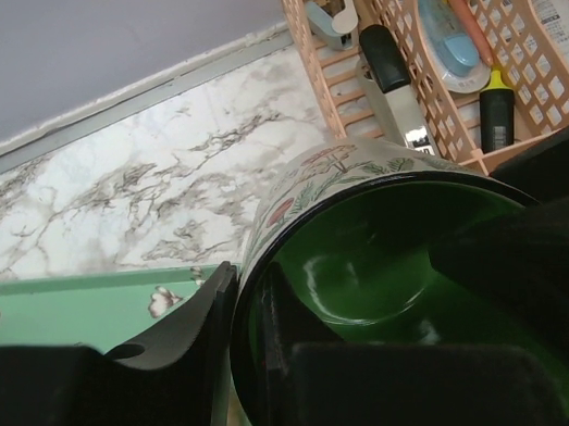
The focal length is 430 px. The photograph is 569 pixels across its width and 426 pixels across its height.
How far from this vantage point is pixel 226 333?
0.388 ft

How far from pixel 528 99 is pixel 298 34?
20.9 centimetres

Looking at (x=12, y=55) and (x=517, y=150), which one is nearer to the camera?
(x=517, y=150)

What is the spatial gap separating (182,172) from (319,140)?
0.145 m

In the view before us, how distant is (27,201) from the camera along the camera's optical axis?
18.60 inches

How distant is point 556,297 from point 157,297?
361 mm

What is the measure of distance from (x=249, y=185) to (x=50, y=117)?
0.878 ft

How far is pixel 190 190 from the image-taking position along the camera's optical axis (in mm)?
435

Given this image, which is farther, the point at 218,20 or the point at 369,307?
the point at 218,20

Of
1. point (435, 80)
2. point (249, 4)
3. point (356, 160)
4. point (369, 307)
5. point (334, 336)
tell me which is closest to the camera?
point (334, 336)

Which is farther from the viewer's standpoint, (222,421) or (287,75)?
(287,75)

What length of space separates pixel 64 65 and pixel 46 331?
0.274 metres

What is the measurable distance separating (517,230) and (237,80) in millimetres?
405

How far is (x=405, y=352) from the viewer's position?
0.110 ft

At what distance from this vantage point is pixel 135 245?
16.95 inches

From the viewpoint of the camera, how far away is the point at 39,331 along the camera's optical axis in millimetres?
420

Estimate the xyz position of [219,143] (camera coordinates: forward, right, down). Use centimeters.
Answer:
(44.4, -6.8, -7.2)

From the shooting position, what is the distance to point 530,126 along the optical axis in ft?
1.229

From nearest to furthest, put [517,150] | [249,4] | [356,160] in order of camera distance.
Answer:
[356,160] → [517,150] → [249,4]

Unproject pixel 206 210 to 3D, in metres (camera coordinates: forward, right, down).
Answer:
(0.425, -0.079, -0.003)

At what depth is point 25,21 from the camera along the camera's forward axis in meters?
0.372

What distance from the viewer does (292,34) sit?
1.501 feet

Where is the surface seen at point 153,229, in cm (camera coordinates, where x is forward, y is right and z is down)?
(43.1, -13.4, 1.7)
